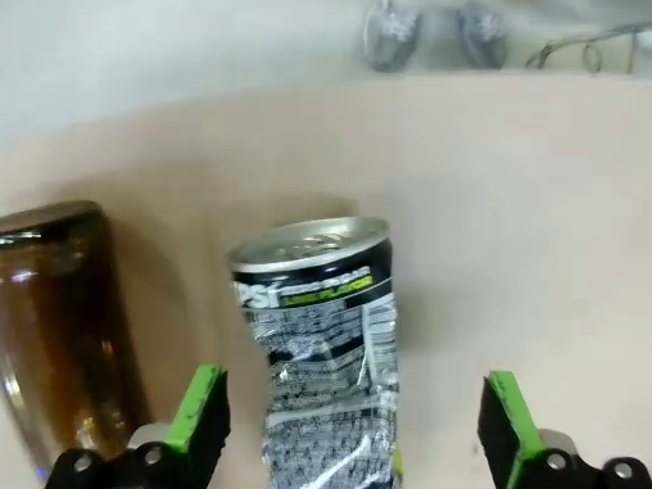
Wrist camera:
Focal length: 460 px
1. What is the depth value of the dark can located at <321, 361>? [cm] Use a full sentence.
In this image, the depth of the dark can located at <321, 361> is roughly 12.6 cm.
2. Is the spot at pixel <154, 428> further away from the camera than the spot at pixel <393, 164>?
no
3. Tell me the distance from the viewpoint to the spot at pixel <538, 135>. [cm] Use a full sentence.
In camera coordinates, the spot at pixel <538, 135> has a depth of 16.7 cm.
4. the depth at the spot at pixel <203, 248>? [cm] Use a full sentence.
The estimated depth of the spot at pixel <203, 248> from the camera is 16.3 cm.
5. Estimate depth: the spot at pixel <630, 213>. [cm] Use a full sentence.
From where the picture was taken, the spot at pixel <630, 213> is about 17.8 cm away.
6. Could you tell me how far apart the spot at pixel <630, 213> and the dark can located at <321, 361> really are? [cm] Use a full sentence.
Going straight from the spot at pixel <630, 213> to the dark can located at <321, 361> covers 15.6 cm.
